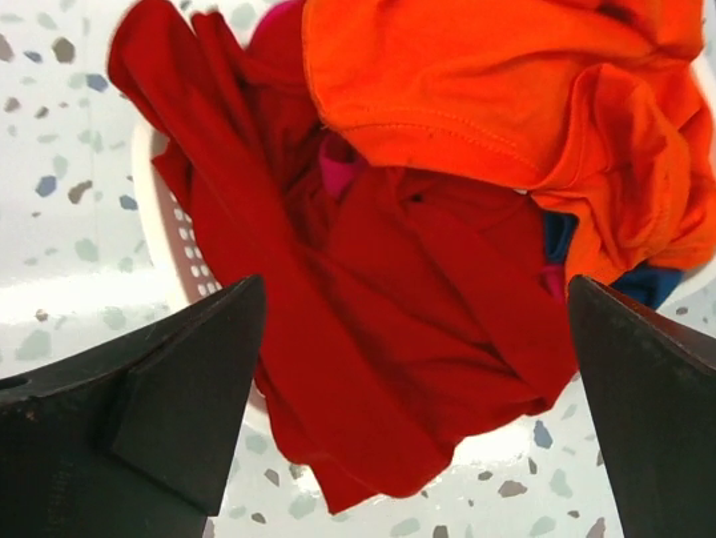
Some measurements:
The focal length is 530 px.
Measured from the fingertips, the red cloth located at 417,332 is 12.4 centimetres away.
